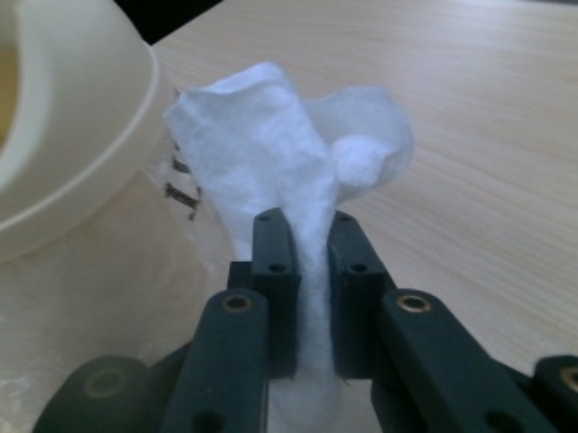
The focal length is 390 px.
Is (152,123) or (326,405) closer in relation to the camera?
(326,405)

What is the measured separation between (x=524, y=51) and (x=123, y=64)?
13.42 inches

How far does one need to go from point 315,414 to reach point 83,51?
0.134 m

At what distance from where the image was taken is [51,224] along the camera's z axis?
0.132 m

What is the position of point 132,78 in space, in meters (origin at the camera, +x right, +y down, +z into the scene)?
(-0.061, -0.054, 0.150)

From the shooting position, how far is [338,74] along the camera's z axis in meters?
0.375

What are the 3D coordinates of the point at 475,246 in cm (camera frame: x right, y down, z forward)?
(10.9, 1.7, 23.5)

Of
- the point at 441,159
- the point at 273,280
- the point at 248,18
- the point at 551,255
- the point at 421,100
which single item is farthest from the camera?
the point at 248,18

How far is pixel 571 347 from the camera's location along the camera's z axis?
0.632 ft

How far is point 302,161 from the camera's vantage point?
0.344 feet

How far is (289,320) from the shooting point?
7.9 centimetres

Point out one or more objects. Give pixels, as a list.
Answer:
- white tissue (291, 154)

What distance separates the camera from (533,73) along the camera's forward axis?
1.065 ft

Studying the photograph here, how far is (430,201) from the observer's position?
261 millimetres

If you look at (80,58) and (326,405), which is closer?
(326,405)

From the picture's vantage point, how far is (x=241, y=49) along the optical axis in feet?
1.458

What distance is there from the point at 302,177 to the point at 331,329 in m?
0.040
